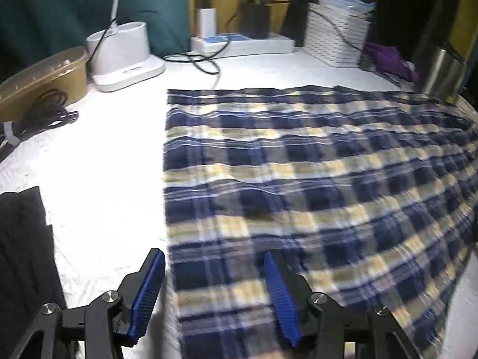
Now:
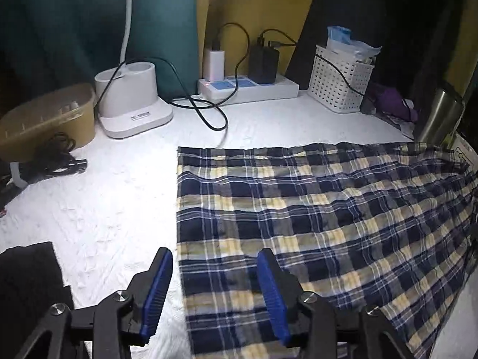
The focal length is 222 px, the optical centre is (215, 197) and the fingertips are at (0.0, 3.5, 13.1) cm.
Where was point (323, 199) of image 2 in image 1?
[319, 132]
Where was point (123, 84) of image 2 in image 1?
[114, 41]
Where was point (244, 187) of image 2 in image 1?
[235, 120]
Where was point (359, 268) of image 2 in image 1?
[364, 201]
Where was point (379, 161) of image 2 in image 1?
[378, 106]
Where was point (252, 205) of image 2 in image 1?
[243, 135]
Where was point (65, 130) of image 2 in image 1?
[57, 85]
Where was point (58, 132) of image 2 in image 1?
[51, 89]
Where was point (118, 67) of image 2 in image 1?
[109, 26]
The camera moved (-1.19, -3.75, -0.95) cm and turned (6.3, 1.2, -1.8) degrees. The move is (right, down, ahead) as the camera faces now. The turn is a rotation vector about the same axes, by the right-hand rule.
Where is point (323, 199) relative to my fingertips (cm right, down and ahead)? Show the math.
Same point in image 1: (319, 132)
Lens distortion: too large to triangulate
Depth by eye ≈ 19.6 cm
Right of the camera ≈ 10.4 cm
Down from the camera ≈ 0.2 cm
Offset = (right, down, depth) − fingertips = (10.4, 0.2, 19.6) − (0.0, 3.5, 13.1) = (10.4, -3.3, 6.5) cm
Would the fingertips close on that exact spot? no
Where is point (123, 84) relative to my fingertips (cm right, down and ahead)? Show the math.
Same point in image 1: (114, 41)
Lens distortion: too large to triangulate
Depth by eye ≈ 25.1 cm
Right of the camera ≈ -12.3 cm
Down from the camera ≈ -15.0 cm
Offset = (right, down, depth) − fingertips = (-12.3, -15.0, 25.1) − (0.0, 3.5, 13.1) = (-12.3, -18.5, 12.0) cm
Would the fingertips close on that exact spot? no
